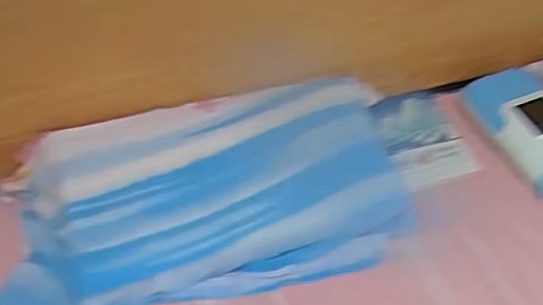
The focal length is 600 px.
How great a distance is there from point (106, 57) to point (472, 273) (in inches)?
24.82

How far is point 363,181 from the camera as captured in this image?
0.94 metres

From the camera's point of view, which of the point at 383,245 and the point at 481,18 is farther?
the point at 481,18

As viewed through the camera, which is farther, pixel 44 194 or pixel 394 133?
pixel 394 133

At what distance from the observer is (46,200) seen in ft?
3.06

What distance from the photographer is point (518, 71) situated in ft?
3.81

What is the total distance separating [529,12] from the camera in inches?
43.59

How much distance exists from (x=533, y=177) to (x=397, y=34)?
357 mm

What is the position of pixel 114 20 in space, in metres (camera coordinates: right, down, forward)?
(-0.211, -0.182, 0.923)

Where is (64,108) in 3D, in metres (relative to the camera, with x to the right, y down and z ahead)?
(-0.299, -0.062, 0.988)

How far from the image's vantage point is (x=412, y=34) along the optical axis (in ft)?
3.63

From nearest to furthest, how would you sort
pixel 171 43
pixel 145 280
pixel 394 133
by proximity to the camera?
pixel 145 280, pixel 171 43, pixel 394 133

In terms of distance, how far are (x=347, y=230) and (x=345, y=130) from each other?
172 mm

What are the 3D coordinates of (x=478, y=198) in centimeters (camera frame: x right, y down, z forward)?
(34.6, 7.6, 96.0)

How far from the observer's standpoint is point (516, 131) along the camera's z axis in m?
1.04

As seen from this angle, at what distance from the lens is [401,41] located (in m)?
1.11

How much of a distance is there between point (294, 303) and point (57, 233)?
34.3 cm

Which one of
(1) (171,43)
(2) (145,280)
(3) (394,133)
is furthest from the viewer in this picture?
(3) (394,133)

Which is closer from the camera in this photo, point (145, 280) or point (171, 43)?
point (145, 280)

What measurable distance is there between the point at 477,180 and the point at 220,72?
466 millimetres

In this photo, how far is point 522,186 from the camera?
0.97m

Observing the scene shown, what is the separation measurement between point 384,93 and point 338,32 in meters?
0.17

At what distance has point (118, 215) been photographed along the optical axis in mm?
916
